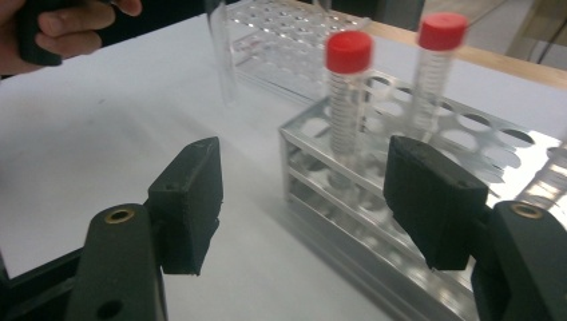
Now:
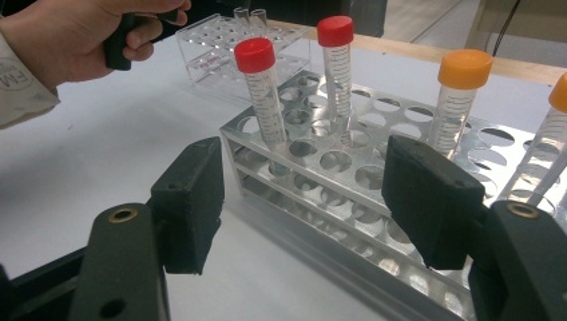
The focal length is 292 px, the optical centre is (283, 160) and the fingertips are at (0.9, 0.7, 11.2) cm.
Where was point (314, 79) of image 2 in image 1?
[383, 81]
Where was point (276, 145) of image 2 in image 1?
[346, 156]
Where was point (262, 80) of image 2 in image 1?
[351, 83]
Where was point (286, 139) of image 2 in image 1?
[358, 152]
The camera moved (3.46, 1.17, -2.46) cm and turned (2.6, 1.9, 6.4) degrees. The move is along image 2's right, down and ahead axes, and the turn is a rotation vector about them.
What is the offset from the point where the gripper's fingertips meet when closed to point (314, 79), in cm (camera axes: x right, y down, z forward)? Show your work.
Same point in image 1: (383, 81)
Lens distortion: small
With the camera's turn undone = (383, 81) rotated by (-2.6, -1.9, -6.4) degrees = (363, 86)
Disparity in x = 363 - 314 = 49 px
Pixels from centre = 363 - 283 = 80 px
Depth = (focal length * move right - pixels from centre * move ahead) / disparity = (292 * 3.46 - 80 * (-2.46)) / 49 = (1010.32 - (-196.8)) / 49 = 1207.12 / 49 = 24.6 cm
Right of the camera = (x - centre x) * depth / focal length = (314 - 283) * 24.6 / 292 = 2.6 cm
Down from the camera = (y - centre y) * depth / focal length = (79 - 160) * 24.6 / 292 = -6.8 cm
Offset = (right, down, depth) - fingertips = (2.6, -6.8, 24.6) - (0.9, 0.7, 11.2) = (1.7, -7.5, 13.4) cm
Between the fingers? no
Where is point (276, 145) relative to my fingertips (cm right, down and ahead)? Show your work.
Same point in image 1: (346, 156)
Lens distortion: small
With the camera's turn undone = (346, 156) rotated by (-2.6, -1.9, -6.4) degrees = (336, 163)
Disparity in x = 336 - 276 = 60 px
Pixels from centre = 336 - 283 = 53 px
Depth = (focal length * move right - pixels from centre * move ahead) / disparity = (292 * 3.46 - 53 * (-2.46)) / 60 = (1010.32 - (-130.38)) / 60 = 1140.7 / 60 = 19.0 cm
Right of the camera = (x - centre x) * depth / focal length = (276 - 283) * 19.0 / 292 = -0.5 cm
Down from the camera = (y - centre y) * depth / focal length = (145 - 160) * 19.0 / 292 = -1.0 cm
Offset = (right, down, depth) - fingertips = (-0.5, -1.0, 19.0) - (0.9, 0.7, 11.2) = (-1.4, -1.7, 7.8) cm
Between the fingers? no
